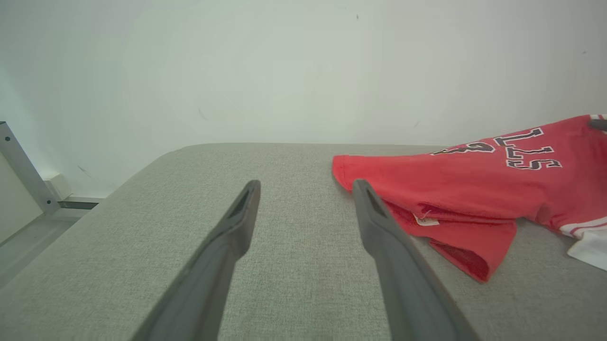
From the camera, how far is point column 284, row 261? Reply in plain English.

The depth is 0.231 metres.

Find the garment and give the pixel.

column 464, row 184

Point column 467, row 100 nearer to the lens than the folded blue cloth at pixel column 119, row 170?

I'd need a view that shows the folded blue cloth, and this one doesn't.

